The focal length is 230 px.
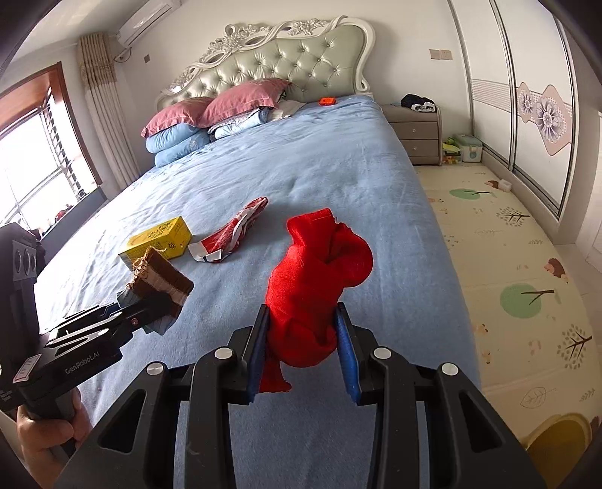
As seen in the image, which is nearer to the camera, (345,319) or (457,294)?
(345,319)

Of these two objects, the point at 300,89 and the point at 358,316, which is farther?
the point at 300,89

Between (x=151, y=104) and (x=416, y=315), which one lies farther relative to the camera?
(x=151, y=104)

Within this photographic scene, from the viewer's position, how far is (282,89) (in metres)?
1.365

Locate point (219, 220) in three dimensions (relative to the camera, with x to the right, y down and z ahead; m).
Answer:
(-0.125, -0.051, 0.343)

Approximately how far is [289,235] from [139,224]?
0.484 m

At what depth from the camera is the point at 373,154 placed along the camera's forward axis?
403mm

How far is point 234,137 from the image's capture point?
118.4 centimetres

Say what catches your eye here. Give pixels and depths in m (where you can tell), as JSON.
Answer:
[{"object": "patterned floor mat", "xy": [508, 263]}, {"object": "bunched red cloth", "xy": [316, 274], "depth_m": 0.113}, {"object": "nightstand", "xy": [414, 127], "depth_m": 1.257}]

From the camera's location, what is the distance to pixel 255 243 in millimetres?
264

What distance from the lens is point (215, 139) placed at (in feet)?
4.761

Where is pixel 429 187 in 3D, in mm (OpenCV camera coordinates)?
(784, -397, 1195)

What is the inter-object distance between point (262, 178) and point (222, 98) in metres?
1.329

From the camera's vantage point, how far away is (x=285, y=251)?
0.239m

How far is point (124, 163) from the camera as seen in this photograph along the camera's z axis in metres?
1.662

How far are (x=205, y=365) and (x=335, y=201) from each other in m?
0.266

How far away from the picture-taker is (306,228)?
0.394ft

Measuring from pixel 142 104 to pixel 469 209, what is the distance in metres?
3.079
